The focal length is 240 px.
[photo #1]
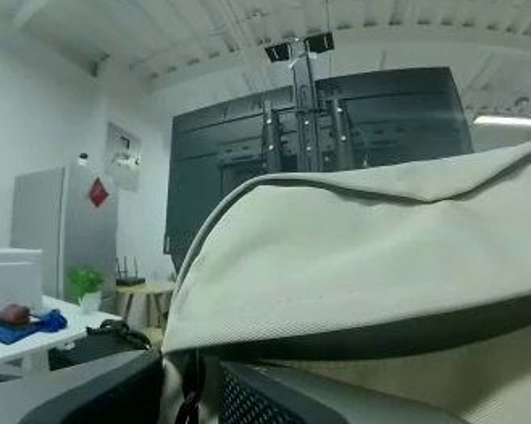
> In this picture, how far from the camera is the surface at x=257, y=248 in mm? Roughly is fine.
140 millimetres
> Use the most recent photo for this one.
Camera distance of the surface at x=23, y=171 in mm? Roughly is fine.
1195 millimetres
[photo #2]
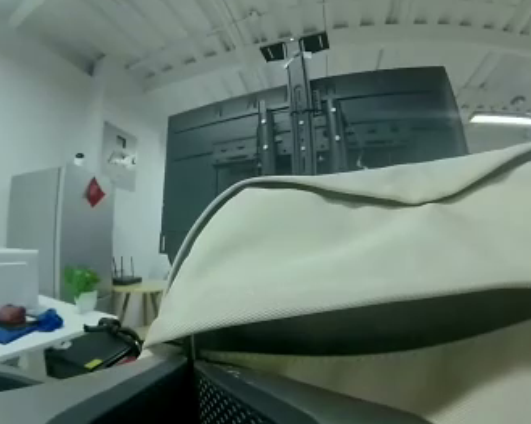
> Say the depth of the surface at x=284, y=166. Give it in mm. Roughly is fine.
823 millimetres
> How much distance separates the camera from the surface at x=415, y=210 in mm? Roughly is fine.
175 millimetres
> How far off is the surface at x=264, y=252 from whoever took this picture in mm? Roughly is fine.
143 millimetres
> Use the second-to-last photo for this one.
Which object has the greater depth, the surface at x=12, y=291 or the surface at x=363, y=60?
The surface at x=363, y=60
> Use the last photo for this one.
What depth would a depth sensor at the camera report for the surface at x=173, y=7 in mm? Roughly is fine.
1597 millimetres
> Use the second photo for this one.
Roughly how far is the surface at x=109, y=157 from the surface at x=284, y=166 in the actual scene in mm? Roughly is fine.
1845 millimetres
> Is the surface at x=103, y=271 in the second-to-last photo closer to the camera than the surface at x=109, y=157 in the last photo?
Yes
